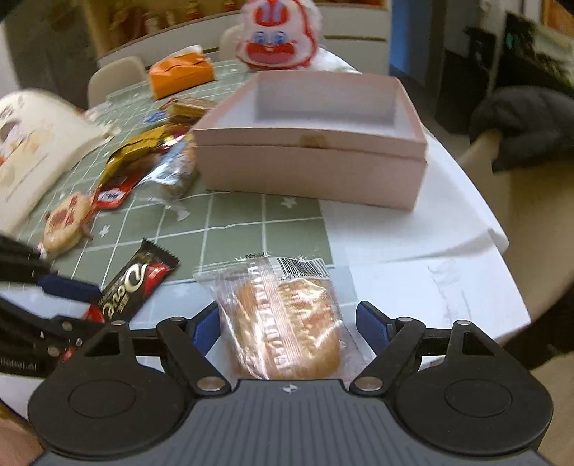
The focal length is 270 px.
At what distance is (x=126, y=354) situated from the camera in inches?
2.39

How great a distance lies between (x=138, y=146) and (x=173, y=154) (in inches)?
2.71

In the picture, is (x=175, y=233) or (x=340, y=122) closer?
(x=175, y=233)

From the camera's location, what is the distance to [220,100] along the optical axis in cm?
44.3

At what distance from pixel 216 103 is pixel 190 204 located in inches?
9.06

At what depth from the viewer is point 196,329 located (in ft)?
0.312

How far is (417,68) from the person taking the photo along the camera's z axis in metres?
2.490

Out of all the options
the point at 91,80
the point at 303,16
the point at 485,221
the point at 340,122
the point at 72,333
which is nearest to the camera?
the point at 72,333

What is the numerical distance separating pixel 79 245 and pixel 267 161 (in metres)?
0.226

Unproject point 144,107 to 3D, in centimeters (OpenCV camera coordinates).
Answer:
(-34.4, -31.6, 50.1)

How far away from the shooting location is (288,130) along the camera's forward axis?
19.5cm

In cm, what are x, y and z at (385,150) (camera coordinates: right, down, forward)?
(7.2, -7.0, 18.7)

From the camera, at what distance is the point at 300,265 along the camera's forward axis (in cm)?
14.0

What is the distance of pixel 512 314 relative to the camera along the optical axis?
0.474 ft

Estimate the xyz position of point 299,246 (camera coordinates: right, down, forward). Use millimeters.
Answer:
(7, 4, 204)

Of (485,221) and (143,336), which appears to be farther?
(485,221)

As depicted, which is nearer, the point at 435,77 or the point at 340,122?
the point at 340,122

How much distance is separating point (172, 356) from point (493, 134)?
67.5 centimetres

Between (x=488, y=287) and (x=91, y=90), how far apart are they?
175.0cm

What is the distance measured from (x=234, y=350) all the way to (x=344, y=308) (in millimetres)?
84

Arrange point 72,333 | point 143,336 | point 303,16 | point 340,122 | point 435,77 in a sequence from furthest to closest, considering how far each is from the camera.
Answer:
point 435,77 → point 303,16 → point 340,122 → point 72,333 → point 143,336

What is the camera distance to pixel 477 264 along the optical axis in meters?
0.178

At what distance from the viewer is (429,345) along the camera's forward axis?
0.251ft
